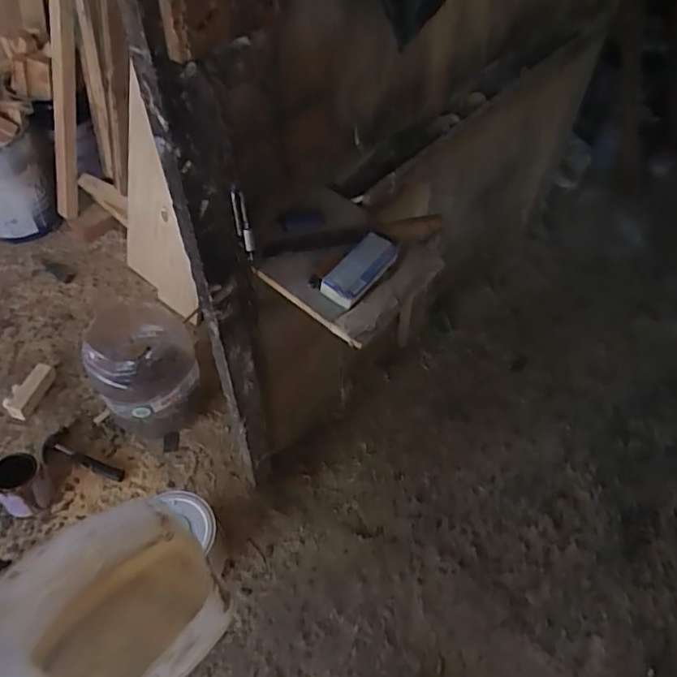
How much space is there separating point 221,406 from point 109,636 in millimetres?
1141

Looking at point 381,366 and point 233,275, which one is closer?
point 233,275

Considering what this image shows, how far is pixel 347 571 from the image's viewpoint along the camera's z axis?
132.3 cm

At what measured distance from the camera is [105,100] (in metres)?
1.60

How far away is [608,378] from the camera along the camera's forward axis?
1.80 metres

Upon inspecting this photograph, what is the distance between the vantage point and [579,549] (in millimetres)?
1399

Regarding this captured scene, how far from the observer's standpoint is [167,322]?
1431mm

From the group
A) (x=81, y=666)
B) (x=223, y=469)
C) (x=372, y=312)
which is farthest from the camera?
(x=223, y=469)

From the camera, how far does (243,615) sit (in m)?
1.24

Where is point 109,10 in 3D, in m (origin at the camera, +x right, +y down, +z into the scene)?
(-0.521, -0.744, 1.267)

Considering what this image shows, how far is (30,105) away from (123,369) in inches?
41.28

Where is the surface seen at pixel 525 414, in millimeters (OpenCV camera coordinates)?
(584, 237, 1741)

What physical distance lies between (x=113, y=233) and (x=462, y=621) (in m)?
1.58

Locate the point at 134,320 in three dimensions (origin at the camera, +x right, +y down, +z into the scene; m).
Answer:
(-0.520, -0.047, 1.422)

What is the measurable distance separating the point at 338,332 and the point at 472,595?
856mm

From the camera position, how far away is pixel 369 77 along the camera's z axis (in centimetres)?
95.3

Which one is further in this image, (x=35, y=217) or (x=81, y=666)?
(x=35, y=217)

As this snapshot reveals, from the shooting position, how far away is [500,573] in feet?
4.40

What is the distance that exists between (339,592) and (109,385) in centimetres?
71.7

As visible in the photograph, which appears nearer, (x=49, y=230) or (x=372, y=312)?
(x=372, y=312)

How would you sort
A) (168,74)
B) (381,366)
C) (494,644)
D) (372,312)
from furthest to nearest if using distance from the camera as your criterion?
(381,366)
(494,644)
(372,312)
(168,74)

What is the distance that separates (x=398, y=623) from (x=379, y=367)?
73.9 centimetres

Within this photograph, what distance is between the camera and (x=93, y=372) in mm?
1286
